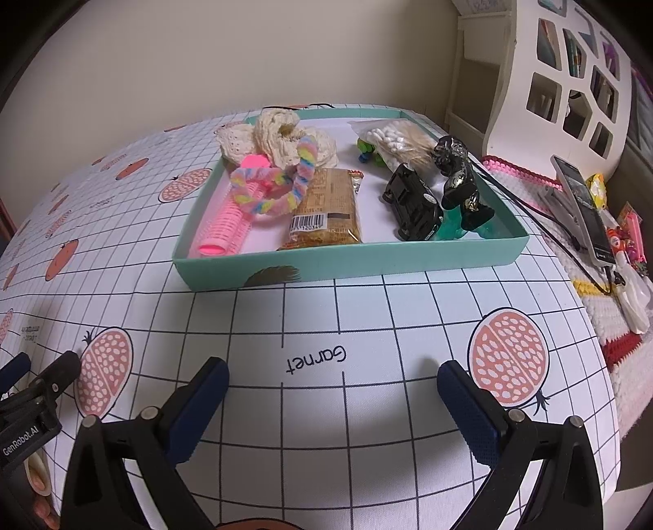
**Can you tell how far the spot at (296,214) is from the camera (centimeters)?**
Around 14.2 cm.

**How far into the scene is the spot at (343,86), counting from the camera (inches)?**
It's roughly 16.7 in from the lens.

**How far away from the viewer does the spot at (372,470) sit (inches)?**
The depth is 3.4 in.

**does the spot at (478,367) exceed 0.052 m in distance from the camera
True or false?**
True

